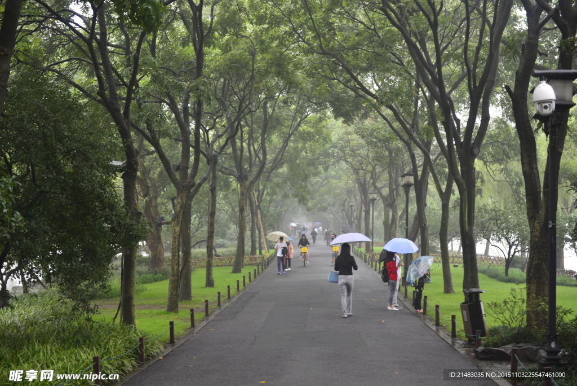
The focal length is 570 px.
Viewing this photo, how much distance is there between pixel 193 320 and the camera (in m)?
13.4

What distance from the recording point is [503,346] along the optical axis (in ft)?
32.1

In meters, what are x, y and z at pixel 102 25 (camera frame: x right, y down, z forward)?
(-3.83, -3.44, 11.66)

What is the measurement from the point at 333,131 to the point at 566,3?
39.0 meters

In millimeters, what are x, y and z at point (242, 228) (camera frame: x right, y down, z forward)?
(-2398, 1839, 29594)

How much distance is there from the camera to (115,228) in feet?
32.7

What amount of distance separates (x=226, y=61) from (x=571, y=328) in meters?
15.2

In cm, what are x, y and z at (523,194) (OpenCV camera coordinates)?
(1254, 11, 3022)

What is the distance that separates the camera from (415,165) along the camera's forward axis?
2250cm

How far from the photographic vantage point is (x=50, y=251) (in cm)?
953

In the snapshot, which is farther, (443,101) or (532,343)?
(443,101)

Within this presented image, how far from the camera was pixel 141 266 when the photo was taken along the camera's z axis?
108ft

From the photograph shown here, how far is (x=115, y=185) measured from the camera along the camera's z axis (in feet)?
35.7

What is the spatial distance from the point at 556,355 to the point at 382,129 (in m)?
23.2

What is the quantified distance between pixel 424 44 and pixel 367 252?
30.6m

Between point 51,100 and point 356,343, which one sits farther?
point 356,343

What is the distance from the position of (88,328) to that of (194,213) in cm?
3310

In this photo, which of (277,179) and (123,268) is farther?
(277,179)

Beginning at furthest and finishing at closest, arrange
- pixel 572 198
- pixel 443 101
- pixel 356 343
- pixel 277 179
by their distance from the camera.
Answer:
1. pixel 277 179
2. pixel 572 198
3. pixel 443 101
4. pixel 356 343

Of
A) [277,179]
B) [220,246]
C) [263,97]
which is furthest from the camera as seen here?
[220,246]

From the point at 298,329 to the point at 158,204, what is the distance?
2499cm

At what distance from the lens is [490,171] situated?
35906mm

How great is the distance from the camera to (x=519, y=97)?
10.7 metres
